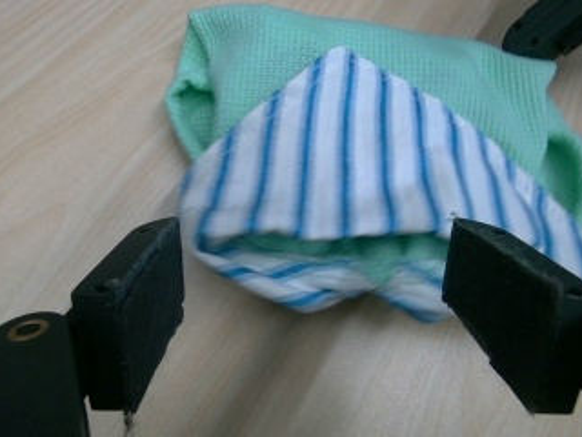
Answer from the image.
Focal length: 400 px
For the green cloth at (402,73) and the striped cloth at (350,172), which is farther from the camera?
The green cloth
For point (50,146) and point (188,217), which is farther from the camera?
Point (50,146)
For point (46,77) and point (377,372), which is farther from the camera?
Point (46,77)
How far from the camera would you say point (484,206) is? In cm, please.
13.0 centimetres
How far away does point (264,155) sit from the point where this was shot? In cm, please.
13.8 centimetres
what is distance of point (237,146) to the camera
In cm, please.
13.9 centimetres
